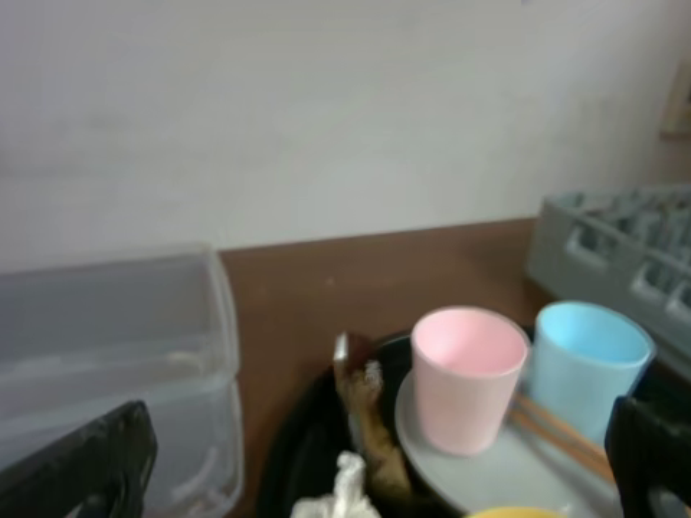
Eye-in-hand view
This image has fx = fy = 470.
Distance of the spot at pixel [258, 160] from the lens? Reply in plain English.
In this image, the depth of the spot at pixel [258, 160] is roughly 600mm.
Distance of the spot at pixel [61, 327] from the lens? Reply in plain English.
In this image, the depth of the spot at pixel [61, 327] is roughly 403mm.
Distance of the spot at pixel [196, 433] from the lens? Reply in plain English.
In this image, the depth of the spot at pixel [196, 433] is roughly 270mm.
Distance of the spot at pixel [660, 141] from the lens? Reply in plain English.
In this image, the depth of the spot at pixel [660, 141] is roughly 792mm.
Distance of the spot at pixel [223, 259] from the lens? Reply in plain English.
In this image, the depth of the spot at pixel [223, 259] is roughly 612mm.
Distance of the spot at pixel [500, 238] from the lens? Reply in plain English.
In this image, the depth of the spot at pixel [500, 238] is roughly 698mm.
